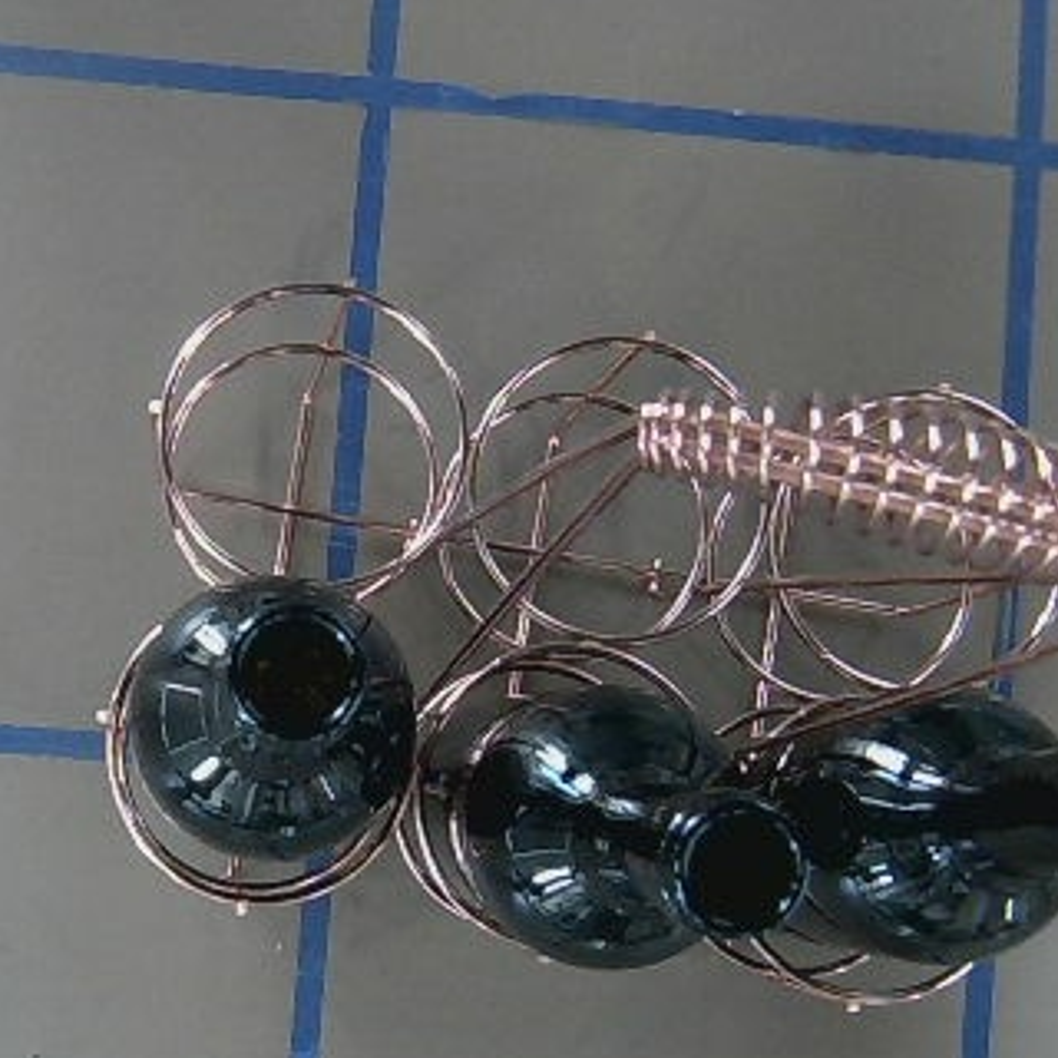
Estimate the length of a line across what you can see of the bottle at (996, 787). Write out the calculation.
True span: about 5.8 cm
Edge pixels: (966, 696), (1042, 925)
Span in pixels = sqrt((1042 - 966)^2 + (925 - 696)^2) = 241 px
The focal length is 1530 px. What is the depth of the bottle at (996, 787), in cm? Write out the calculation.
Distance = focal length * true span / span in pixels = 1530 * 5.8 / 241 = 36.8 cm
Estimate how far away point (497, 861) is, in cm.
37.8
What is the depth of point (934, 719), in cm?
37.8
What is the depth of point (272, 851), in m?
0.37
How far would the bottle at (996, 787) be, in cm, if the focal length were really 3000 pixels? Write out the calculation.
Distance = focal length * true span / span in pixels = 3000 * 5.8 / 241 = 72.2 cm
